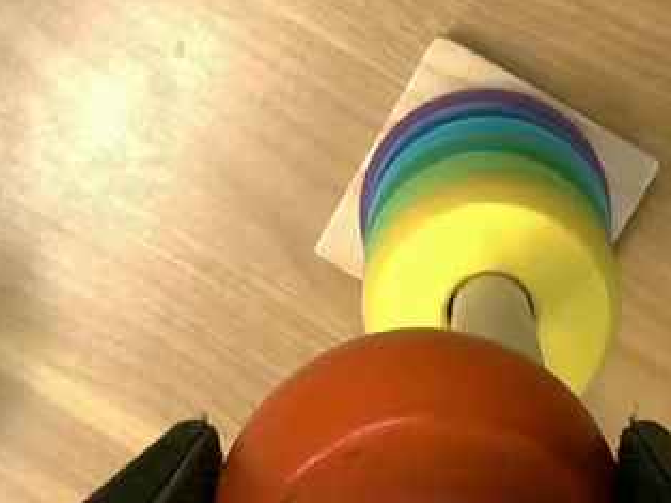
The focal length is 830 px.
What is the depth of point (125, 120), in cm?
29.4
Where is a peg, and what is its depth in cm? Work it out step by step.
Location: (492, 311)
Opposite edges: (455, 293), (537, 326)
Apparent size = sqrt((537 - 455)^2 + (326 - 293)^2) = 88 px
True size ≈ 1.6 cm
Depth = focal length * true size / apparent size = 830 * 1.6 / 88 = 15.1 cm
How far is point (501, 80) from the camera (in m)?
0.266
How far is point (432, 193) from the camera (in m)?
0.166
